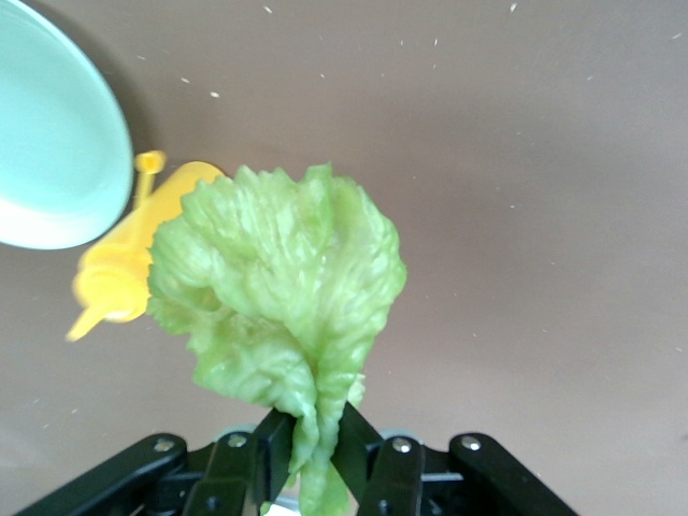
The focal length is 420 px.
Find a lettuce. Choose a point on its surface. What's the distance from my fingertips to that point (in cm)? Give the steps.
Where the fingertips would meet: pixel (319, 411), depth ≈ 16.4 cm
Lettuce: pixel (281, 271), depth ≈ 12.3 cm
Forward = object depth - fingertip depth = 12.3 - 16.4 = -4.1 cm
Right of the fingertips ≈ -0.9 cm
Down from the fingertips ≈ -5.6 cm
Straight-line distance = √(forward² + right² + down²) = √((-4.1)² + (-0.9)² + (-5.6)²) = 7.0 cm
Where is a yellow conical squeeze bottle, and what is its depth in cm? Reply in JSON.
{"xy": [111, 280], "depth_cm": 21.1}
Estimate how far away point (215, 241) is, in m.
0.126
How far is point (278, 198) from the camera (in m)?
0.123
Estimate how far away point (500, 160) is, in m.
0.327
